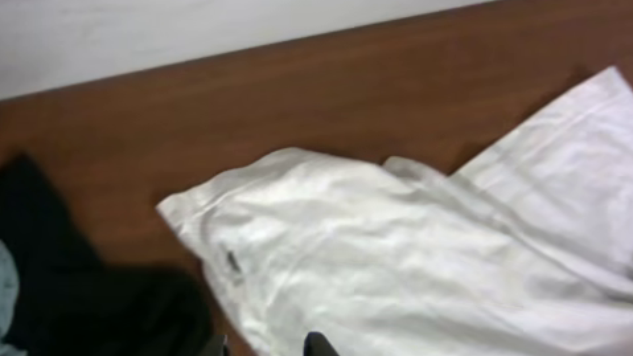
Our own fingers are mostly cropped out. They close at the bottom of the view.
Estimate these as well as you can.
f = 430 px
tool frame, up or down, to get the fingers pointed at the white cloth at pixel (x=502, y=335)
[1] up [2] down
[2] down
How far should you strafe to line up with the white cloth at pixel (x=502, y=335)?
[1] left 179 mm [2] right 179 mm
[2] right 179 mm
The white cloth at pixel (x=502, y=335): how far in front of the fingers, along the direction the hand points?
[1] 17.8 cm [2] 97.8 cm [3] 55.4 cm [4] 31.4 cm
[1] 17.8 cm
